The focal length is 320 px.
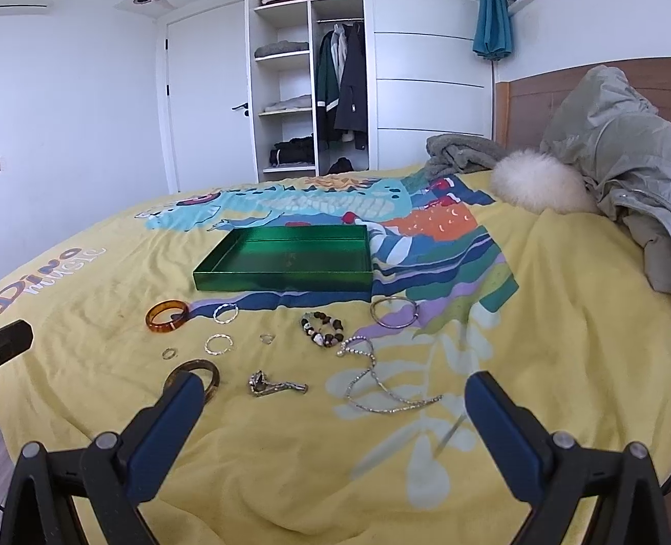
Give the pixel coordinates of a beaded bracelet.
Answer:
(323, 329)

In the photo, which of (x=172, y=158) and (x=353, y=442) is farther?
(x=172, y=158)

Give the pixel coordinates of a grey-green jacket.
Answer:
(647, 192)

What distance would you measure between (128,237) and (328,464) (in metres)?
0.892

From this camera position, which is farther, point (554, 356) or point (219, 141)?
point (219, 141)

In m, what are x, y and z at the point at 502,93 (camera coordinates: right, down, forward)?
(0.818, -0.885, 1.200)

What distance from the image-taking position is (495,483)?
185 mm

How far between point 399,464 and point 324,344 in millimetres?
181

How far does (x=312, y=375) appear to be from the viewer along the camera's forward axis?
331mm

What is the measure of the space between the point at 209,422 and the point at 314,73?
1896mm

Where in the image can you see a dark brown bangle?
(210, 377)

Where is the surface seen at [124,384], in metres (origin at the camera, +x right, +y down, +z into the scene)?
(-0.268, 0.141, 0.314)

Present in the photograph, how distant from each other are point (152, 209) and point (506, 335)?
1.299m

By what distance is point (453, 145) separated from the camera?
944 mm

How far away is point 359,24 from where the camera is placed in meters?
1.510

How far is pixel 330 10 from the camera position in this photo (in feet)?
4.882

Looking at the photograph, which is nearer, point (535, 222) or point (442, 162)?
point (535, 222)

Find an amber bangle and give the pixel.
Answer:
(167, 315)

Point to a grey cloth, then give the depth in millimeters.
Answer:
(458, 151), 920 millimeters

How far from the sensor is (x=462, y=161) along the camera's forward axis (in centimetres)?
90.8

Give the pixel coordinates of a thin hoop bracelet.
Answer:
(395, 312)

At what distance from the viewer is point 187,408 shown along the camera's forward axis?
0.282 feet

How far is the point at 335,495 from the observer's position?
20.5 centimetres
